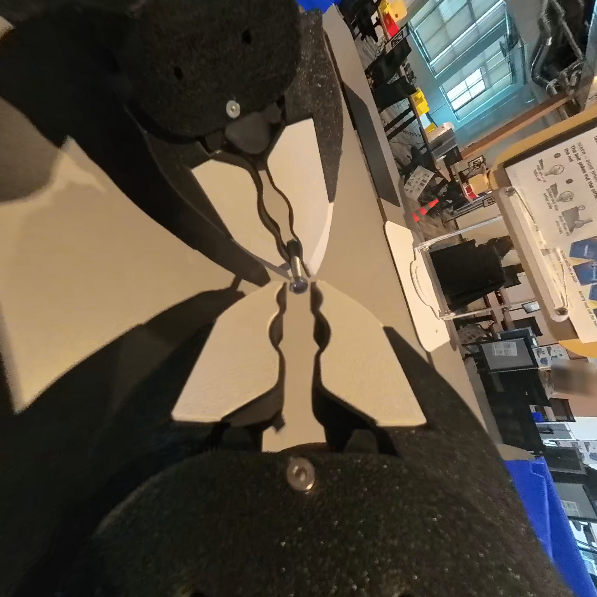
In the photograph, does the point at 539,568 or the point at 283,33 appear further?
the point at 283,33

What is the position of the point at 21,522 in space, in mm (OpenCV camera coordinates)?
(-101, 82, 92)

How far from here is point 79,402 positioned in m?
0.111

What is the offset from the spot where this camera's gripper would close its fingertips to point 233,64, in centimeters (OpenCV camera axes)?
(-2.5, -8.2, -4.4)

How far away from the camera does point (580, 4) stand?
372.8 centimetres

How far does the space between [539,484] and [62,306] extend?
0.394 m

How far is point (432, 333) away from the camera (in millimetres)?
424

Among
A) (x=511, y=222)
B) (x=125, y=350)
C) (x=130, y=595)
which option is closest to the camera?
(x=130, y=595)

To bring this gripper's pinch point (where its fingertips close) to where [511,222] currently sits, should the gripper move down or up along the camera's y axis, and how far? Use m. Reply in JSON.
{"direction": "up", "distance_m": 0.108}

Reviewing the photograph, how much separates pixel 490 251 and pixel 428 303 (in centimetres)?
301.3

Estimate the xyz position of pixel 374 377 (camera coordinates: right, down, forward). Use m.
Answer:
(0.022, 0.023, 0.072)

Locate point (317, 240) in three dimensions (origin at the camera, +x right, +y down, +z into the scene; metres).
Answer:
(0.011, -0.035, 0.150)

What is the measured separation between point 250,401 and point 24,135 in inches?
6.90

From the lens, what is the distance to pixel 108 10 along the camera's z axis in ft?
0.294

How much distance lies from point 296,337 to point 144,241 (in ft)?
0.422

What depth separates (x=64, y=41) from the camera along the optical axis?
0.496 feet

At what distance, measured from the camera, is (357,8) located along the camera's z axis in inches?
112.92

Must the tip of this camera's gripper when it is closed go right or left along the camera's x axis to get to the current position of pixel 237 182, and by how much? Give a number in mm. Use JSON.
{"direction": "left", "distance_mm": 31}

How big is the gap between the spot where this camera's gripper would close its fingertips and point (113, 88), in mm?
176

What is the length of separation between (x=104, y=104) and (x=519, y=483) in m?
0.460

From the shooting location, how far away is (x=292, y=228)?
0.144m

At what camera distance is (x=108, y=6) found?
0.089 metres

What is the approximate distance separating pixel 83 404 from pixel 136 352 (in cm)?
2.9

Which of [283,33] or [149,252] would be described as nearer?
[283,33]

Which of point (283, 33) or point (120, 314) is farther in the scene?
point (120, 314)

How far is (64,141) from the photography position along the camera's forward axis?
0.136 metres

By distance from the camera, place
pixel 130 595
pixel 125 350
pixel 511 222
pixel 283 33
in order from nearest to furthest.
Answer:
1. pixel 130 595
2. pixel 283 33
3. pixel 125 350
4. pixel 511 222
